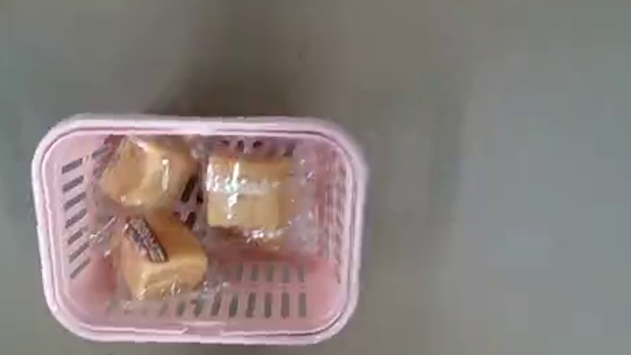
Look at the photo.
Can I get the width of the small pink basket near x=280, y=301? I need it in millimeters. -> 275 mm.
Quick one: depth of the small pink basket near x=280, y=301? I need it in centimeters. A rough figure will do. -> 53 cm.
